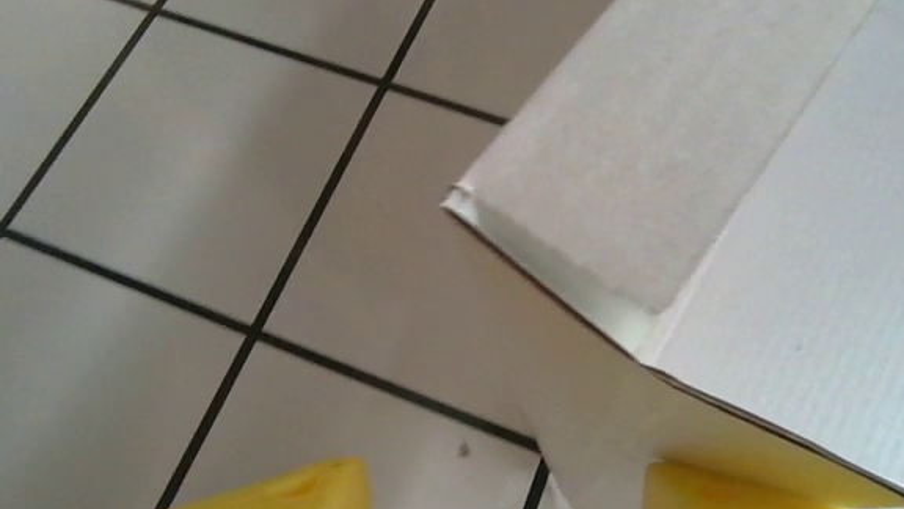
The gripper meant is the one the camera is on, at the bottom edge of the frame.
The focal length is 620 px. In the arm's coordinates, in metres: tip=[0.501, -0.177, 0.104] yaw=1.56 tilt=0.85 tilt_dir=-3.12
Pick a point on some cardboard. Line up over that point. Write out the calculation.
Cardboard: pixel (630, 192)
Spot straight below the gripper: (518, 504)
Gap right in the image ≈ 0.015 m
Gap up in the image ≈ 0.030 m
Image right, in the arm's axes = (cos(yaw), sin(yaw)) = (cos(1.56), sin(1.56)) = (0.011, 1.000)
Image up, in the arm's axes = (-sin(yaw), cos(yaw)) = (-1.000, 0.011)
Move = gap right * image right + gap up * image up = 0.015 * (0.011, 1.000) + 0.030 * (-1.000, 0.011) = (-0.030, 0.015) m
New position = tip + move = (0.501, -0.177) + (-0.030, 0.015) = (0.471, -0.162) m
Length of the move = sqrt((-0.030)^2 + 0.015^2) = 0.034 m
Lined up before moving (within 0.02 m)? 0.034 >= 0.02, so no
